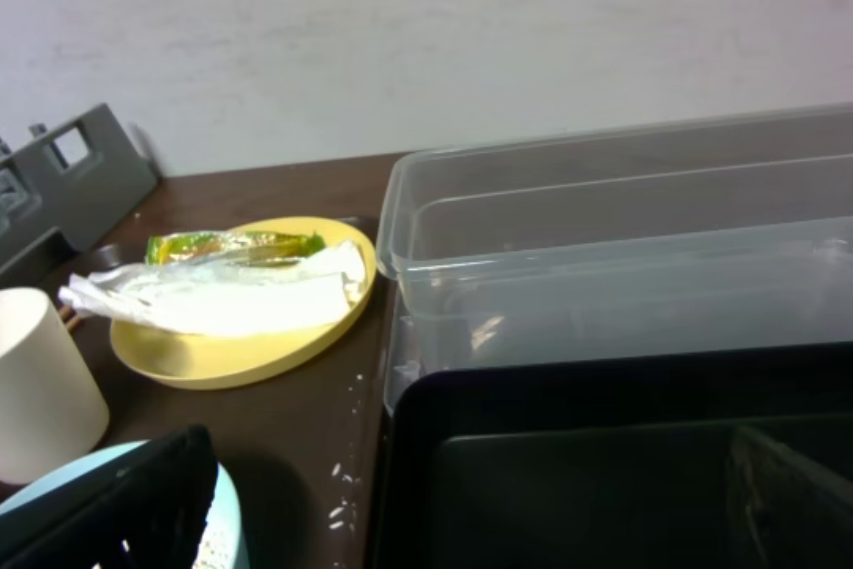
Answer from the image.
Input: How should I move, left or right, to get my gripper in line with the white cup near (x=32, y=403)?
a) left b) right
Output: a) left
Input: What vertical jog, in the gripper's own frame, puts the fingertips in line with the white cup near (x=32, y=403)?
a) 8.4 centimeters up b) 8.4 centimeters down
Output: b) 8.4 centimeters down
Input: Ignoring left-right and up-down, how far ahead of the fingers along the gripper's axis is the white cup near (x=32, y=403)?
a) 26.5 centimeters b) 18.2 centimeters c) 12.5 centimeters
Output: c) 12.5 centimeters
